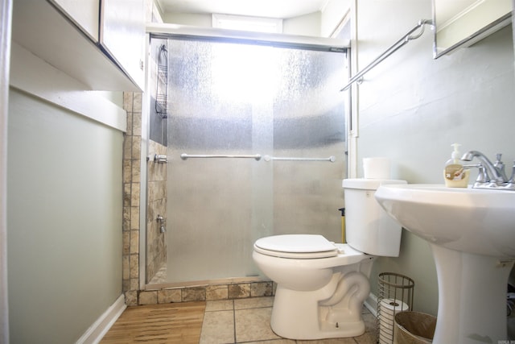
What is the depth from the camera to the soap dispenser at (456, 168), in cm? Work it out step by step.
Edge pixels: (456, 143), (456, 187)
Actual size across the line of sight ≈ 15.3 cm
Apparent size = 187 - 143 = 44 px
Focal length ≈ 220 px
Distance from the camera = focal length * actual size / apparent size = 220 * 15.3 / 44 = 76.5 cm
